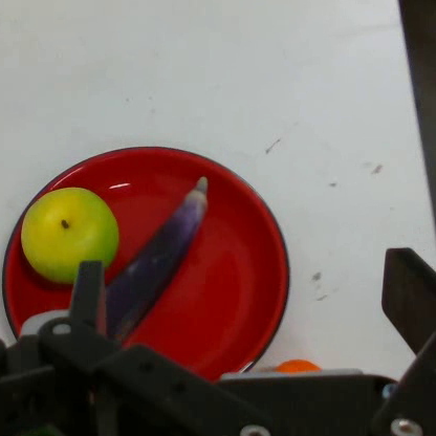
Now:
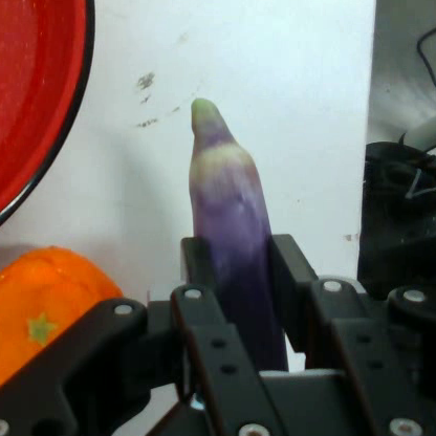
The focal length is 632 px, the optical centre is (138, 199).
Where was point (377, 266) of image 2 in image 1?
out of view
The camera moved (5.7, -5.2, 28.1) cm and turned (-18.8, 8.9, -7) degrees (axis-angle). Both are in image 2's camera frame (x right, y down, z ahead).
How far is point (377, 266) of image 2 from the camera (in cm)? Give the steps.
In image 1: out of view, so can't triangulate
Depth by eye ≈ 71.2 cm
